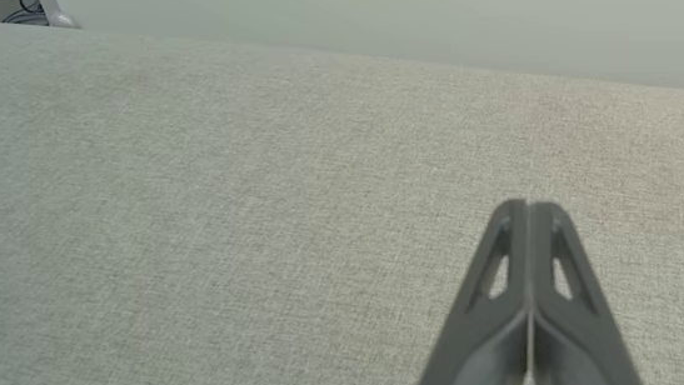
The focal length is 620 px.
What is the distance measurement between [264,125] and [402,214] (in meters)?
0.12

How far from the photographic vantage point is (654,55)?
0.59 meters

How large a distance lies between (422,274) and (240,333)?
8.1cm

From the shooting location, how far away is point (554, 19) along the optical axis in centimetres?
61.0

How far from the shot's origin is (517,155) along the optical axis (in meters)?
0.35

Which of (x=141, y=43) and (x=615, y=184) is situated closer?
(x=615, y=184)

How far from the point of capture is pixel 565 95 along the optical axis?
16.41 inches

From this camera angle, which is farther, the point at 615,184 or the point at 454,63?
the point at 454,63

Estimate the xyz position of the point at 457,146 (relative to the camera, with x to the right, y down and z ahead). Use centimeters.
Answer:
(6.8, -2.8, 36.7)

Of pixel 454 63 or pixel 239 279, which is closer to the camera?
pixel 239 279

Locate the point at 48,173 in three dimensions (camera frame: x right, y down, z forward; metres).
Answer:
(-0.158, -0.012, 0.391)

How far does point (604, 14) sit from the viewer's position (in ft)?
1.91

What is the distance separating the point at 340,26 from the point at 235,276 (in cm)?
48.3

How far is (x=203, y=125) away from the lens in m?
0.41

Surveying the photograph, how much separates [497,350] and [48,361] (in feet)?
0.85

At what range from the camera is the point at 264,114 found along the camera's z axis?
1.371ft

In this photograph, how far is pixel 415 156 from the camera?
0.36 metres

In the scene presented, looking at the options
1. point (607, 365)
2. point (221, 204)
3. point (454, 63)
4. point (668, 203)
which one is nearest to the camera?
point (607, 365)

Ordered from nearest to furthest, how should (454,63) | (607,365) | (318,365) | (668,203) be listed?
(607,365) → (318,365) → (668,203) → (454,63)

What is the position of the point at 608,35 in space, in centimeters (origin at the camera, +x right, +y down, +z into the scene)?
(27.4, -16.5, 59.5)

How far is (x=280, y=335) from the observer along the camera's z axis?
0.28m

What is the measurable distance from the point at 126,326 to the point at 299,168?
0.389 ft

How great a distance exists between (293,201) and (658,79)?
1.509ft
